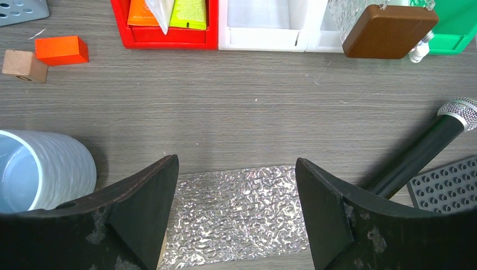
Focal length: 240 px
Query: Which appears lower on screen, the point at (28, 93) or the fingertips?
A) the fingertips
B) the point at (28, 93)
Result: A
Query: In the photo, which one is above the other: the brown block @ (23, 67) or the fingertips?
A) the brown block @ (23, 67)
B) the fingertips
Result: A
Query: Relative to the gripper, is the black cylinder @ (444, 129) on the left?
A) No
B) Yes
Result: A
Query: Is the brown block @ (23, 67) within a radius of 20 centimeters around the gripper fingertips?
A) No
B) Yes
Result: A
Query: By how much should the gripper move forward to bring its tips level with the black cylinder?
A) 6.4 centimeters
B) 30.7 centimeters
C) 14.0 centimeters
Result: C
